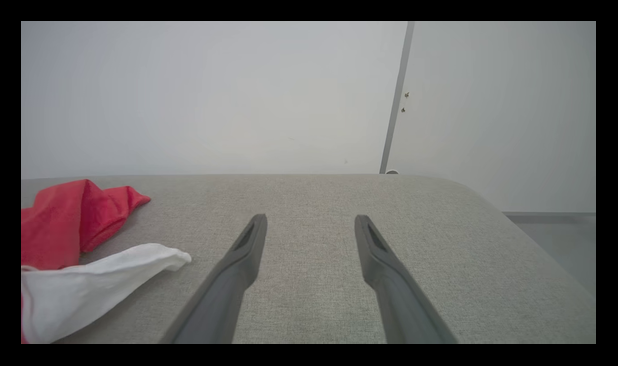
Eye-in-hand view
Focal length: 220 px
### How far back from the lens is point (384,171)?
Estimated at 0.666 meters.

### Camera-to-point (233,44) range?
Close to 0.454 meters.

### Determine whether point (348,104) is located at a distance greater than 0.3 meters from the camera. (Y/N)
Y

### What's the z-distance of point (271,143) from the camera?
0.570 meters or so.

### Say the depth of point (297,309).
Roughly 0.192 meters from the viewpoint.

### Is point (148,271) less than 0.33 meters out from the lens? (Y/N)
Y

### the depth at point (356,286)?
Approximately 0.211 meters.

